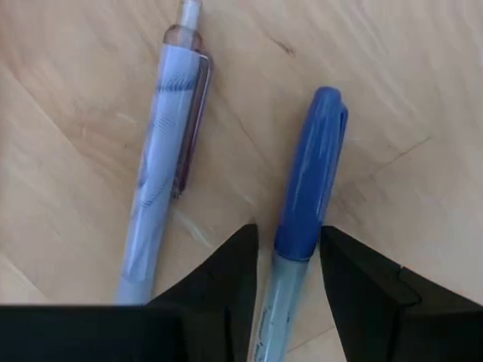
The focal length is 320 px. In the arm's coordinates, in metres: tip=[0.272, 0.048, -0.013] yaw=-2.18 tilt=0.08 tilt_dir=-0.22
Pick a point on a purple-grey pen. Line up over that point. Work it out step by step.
Purple-grey pen: at (162, 172)
Where the gripper would land: (286, 236)
Gap right in the image ~ -0.038 m
Gap up in the image ~ 0.023 m
Image right, in the arm's axes = (cos(yaw), sin(yaw)) = (cos(-2.18), sin(-2.18)) = (-0.572, -0.820)
Image up, in the arm's axes = (-sin(yaw), cos(yaw)) = (0.820, -0.572)
Move = gap right * image right + gap up * image up = -0.038 * (-0.572, -0.820) + 0.023 * (0.820, -0.572) = (0.041, 0.018) m
Goal = tip + move = (0.272, 0.048) + (0.041, 0.018) = (0.313, 0.066) m
Distance to move = sqrt(0.041**2 + 0.018**2) = 0.045 m
Already lined up (within 0.02 m)? 0.045 >= 0.02, so no
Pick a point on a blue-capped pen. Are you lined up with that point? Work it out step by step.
Blue-capped pen: at (309, 191)
Where the gripper would land: (286, 236)
Gap right in the image ~ 0.005 m
Gap up in the image ~ 0.018 m
Image right, in the arm's axes = (cos(yaw), sin(yaw)) = (cos(-2.18), sin(-2.18)) = (-0.572, -0.820)
Image up, in the arm's axes = (-sin(yaw), cos(yaw)) = (0.820, -0.572)
Move = gap right * image right + gap up * image up = 0.005 * (-0.572, -0.820) + 0.018 * (0.820, -0.572) = (0.012, -0.014) m
Goal = tip + move = (0.272, 0.048) + (0.012, -0.014) = (0.284, 0.034) m
Distance to move = sqrt(0.012**2 + (-0.014)**2) = 0.018 m
Lined up (within 0.02 m)? 0.018 < 0.02, so yes
